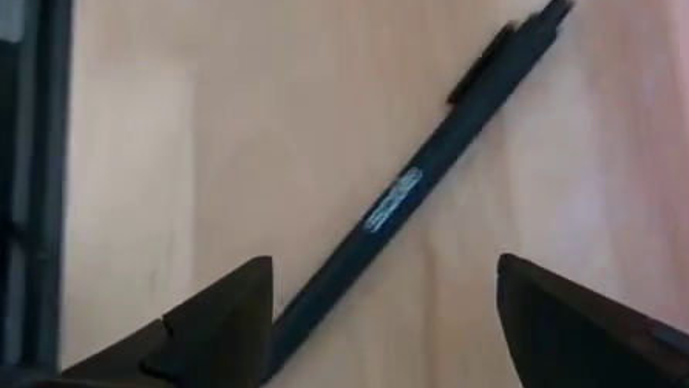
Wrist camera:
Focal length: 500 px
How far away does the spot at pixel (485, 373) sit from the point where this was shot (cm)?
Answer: 13
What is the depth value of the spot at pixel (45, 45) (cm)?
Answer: 16
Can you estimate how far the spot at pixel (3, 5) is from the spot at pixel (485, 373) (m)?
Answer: 0.18
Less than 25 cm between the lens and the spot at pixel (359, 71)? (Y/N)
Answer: Y
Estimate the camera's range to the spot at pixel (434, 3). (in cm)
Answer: 14
